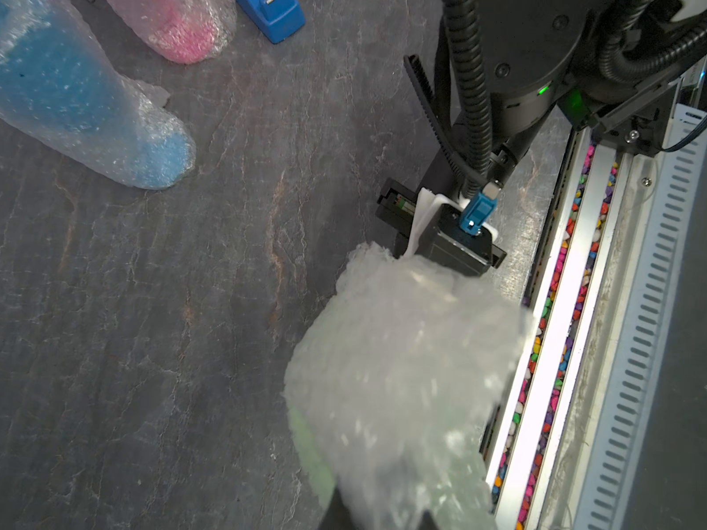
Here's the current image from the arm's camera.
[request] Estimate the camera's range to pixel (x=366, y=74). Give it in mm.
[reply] That's 361 mm.
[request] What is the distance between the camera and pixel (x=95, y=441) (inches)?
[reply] Maybe 13.2 in.
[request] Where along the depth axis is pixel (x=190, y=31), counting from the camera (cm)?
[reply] It's 36.8 cm away.
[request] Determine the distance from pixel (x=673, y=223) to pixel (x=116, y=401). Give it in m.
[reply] Roughly 0.629 m.
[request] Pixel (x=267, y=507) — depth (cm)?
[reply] Maybe 30.7 cm.
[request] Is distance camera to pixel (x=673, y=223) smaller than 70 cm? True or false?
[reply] True.
